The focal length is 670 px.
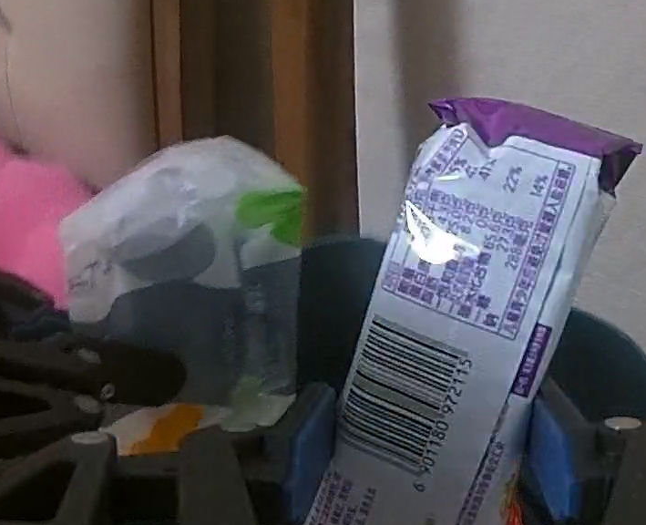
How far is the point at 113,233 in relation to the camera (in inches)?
7.04

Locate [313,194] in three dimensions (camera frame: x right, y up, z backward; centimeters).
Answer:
(-0.7, 4.8, -47.9)

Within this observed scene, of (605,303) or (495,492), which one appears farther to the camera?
(605,303)

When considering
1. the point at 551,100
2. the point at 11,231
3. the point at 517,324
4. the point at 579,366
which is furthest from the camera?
the point at 11,231

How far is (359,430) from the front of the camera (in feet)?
0.427

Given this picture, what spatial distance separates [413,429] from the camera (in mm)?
125

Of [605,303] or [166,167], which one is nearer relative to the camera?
[166,167]

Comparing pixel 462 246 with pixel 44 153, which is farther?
pixel 44 153

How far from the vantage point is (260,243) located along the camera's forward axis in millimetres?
189

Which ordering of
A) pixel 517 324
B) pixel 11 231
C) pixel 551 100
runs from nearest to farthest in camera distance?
pixel 517 324
pixel 551 100
pixel 11 231

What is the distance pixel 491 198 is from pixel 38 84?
60.8 cm

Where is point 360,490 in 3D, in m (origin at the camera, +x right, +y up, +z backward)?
(0.006, -0.045, -0.130)

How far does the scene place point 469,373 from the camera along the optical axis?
0.121m

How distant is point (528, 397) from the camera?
11.7 centimetres

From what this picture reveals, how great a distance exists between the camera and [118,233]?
179 millimetres

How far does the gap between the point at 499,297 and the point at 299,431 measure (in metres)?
0.043

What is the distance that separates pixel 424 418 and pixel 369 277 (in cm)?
25.9

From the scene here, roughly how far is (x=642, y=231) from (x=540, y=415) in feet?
1.218

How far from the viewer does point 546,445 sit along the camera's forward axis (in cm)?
11.0

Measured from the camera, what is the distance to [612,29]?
1.203 feet

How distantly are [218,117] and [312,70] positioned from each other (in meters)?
0.182

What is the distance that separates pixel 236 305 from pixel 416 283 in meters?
0.079

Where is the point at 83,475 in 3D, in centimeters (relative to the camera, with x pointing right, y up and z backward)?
(-3.3, -2.8, -8.5)
